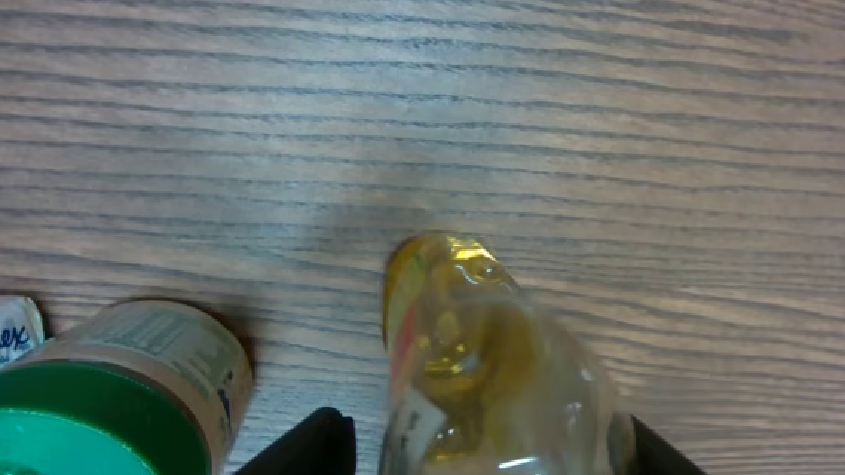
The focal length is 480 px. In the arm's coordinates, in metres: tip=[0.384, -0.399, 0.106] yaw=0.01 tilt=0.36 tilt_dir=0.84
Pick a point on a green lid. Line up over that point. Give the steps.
Green lid: pixel (101, 449)
Spot straight below the gripper: (406, 297)
Offset right in the image ~ -0.077 m
Offset up in the image ~ -0.009 m
Image right, in the arm's axes = (cos(yaw), sin(yaw)) = (cos(0.01), sin(0.01)) = (1.000, 0.010)
Image up, in the arm's axes = (-sin(yaw), cos(yaw)) = (-0.010, 1.000)
Move = offset right * image right + offset up * image up = -0.077 * (1.000, 0.010) + (-0.009) * (-0.010, 1.000) = (-0.077, -0.010) m
New position = tip + move = (0.384, -0.399) + (-0.077, -0.010) = (0.307, -0.409) m
Distance to move = sqrt((-0.077)**2 + (-0.010)**2) = 0.078 m
Lined up to begin with (within 0.02 m)? 0.078 >= 0.02, so no
